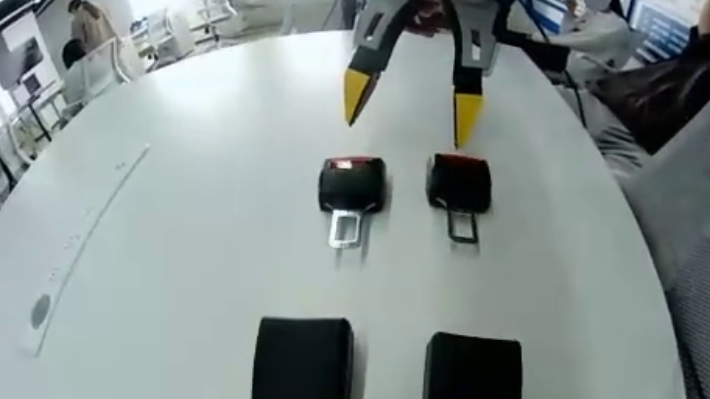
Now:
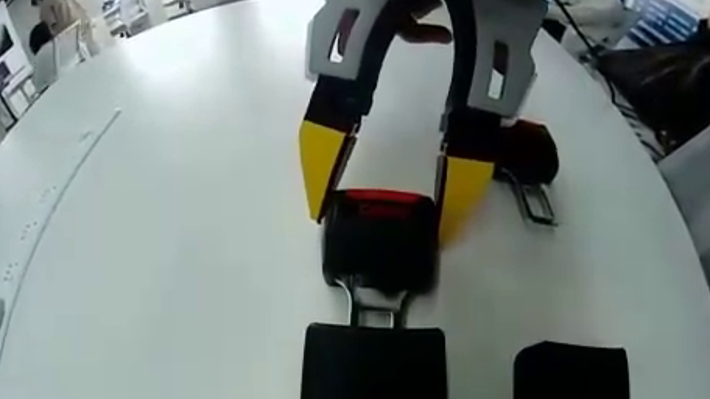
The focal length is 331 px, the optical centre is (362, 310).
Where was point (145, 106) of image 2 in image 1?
[175, 139]
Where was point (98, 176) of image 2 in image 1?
[136, 195]
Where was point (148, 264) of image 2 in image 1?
[172, 264]
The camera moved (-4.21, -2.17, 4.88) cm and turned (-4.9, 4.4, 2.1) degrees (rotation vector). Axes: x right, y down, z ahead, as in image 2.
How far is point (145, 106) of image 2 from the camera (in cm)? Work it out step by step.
Same point in image 1: (175, 139)
Lens distortion: too large to triangulate
Estimated depth ≈ 22.0 cm
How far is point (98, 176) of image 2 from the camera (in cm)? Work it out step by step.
Same point in image 1: (136, 195)
Lens distortion: too large to triangulate
Estimated depth ≈ 18.6 cm
